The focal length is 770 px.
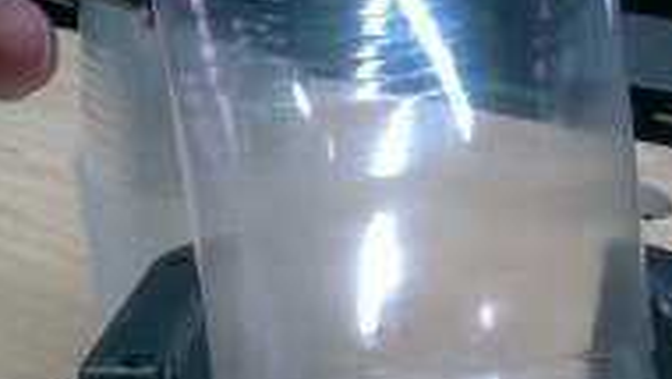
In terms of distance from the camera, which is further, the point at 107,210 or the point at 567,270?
the point at 107,210

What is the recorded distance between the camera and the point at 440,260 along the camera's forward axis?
0.273ft

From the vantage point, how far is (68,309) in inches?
12.08

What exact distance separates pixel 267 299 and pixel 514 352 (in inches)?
1.07

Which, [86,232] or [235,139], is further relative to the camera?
[86,232]

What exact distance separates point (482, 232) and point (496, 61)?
0.019 metres

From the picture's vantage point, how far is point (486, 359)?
0.265 feet

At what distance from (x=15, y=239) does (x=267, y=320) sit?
30.5cm

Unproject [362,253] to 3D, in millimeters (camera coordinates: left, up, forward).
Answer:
(-3, -7, 83)

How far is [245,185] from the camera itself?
8.3 cm

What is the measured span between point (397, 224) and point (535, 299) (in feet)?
0.057

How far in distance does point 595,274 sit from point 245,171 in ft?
0.133

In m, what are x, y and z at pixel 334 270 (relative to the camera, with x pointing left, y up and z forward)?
(0.000, -0.009, 0.082)

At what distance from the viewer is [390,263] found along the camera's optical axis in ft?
0.271

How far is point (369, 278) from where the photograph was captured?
82mm

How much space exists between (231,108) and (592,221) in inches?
1.65

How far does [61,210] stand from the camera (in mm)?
379

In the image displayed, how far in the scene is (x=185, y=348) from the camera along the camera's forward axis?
7.6 centimetres

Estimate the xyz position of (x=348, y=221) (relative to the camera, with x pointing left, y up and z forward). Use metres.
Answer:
(-0.001, -0.004, 0.083)

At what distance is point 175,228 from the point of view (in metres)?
0.198
